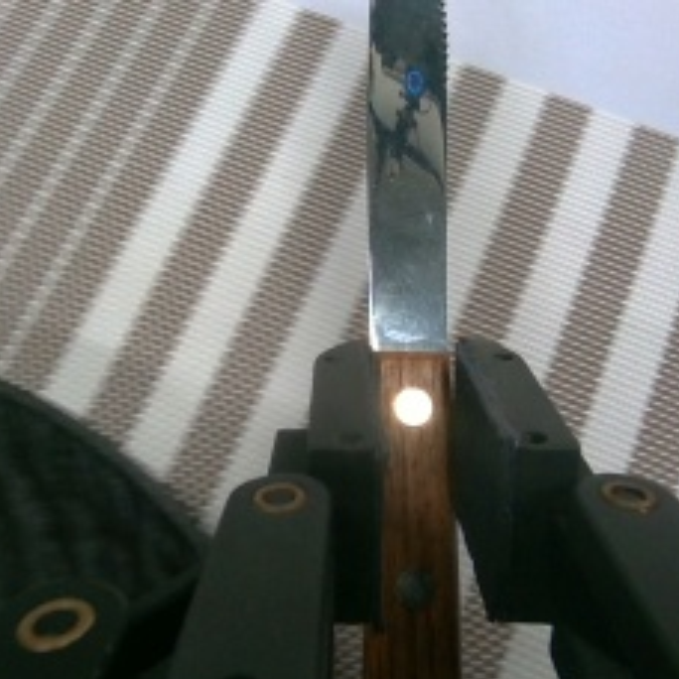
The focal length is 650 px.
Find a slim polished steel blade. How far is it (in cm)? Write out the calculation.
Position in the image: (394, 141)
Edges: (370, 176), (445, 175)
Apparent size = sqrt((445 - 370)^2 + (176 - 175)^2) = 75 px
True size ≈ 1.1 cm
Depth = focal length * true size / apparent size = 650 * 1.1 / 75 = 9.5 cm
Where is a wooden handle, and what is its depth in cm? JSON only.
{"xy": [412, 647], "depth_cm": 8.2}
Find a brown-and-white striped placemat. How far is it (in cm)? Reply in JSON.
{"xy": [46, 183], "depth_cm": 15.6}
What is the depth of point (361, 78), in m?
0.162
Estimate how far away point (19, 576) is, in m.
0.120
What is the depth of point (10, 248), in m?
0.152
